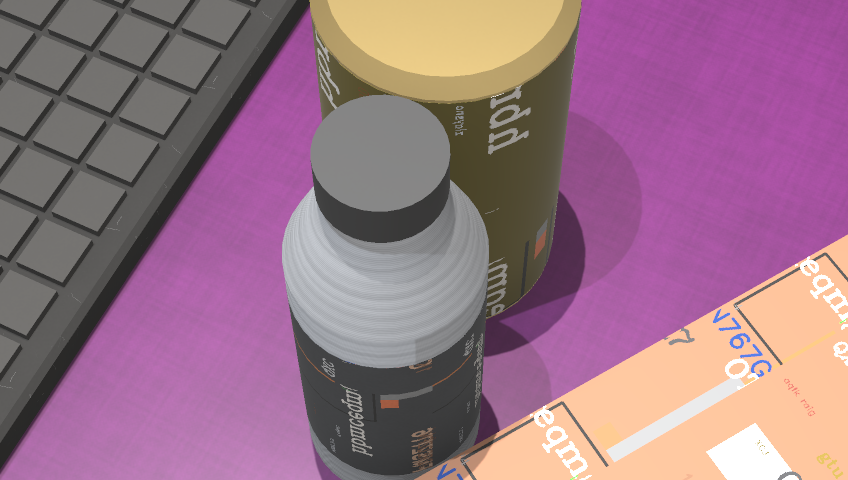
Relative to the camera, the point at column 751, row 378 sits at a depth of 449 millimetres.
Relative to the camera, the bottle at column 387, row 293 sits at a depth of 362 millimetres.
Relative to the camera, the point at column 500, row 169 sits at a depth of 407 millimetres.
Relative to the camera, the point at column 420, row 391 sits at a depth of 397 millimetres.
